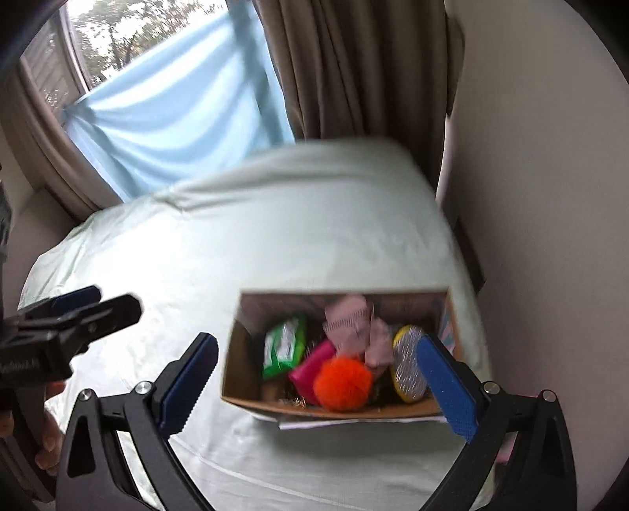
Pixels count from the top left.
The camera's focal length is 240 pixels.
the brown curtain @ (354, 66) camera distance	0.519 metres.
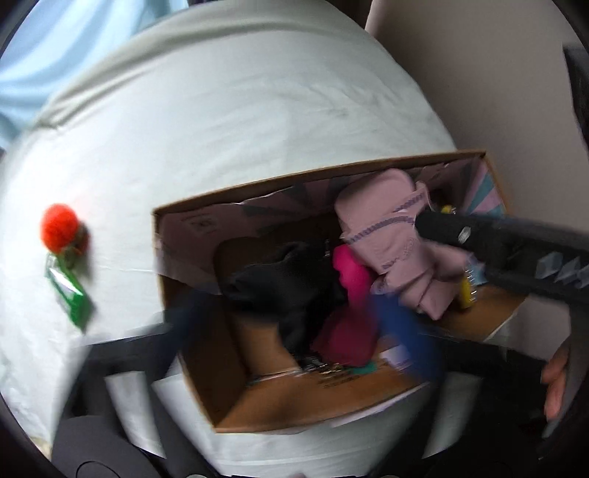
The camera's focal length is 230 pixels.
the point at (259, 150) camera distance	0.233 metres.
